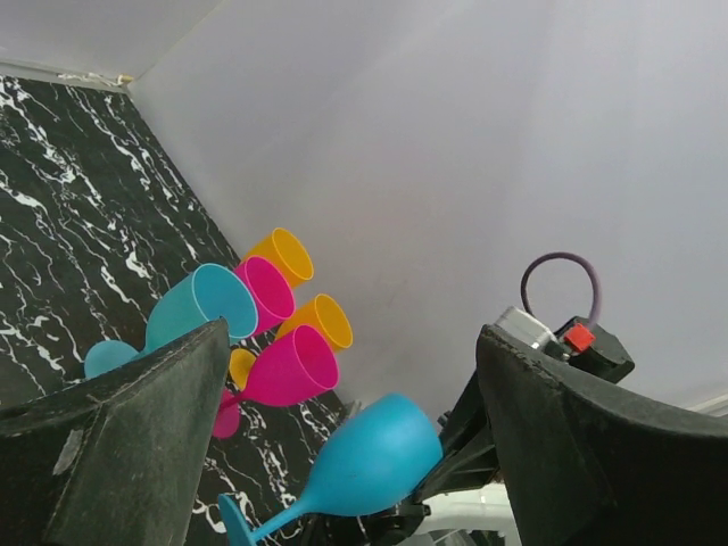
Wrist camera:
The spot at (73, 101) or the spot at (106, 320): which one is nearer the camera? -> spot at (106, 320)
Depth ordering question: the spot at (460, 182) in front of the spot at (98, 395) relative to the camera? -> No.
Is the spot at (379, 105) more in the foreground than the spot at (296, 480)? -> No.
What's the spatial distance between the spot at (98, 395) and the spot at (460, 182) in centimeters? Digits only. -> 70.4
Is the spot at (18, 88) less than 140 centimetres from the camera? -> Yes.
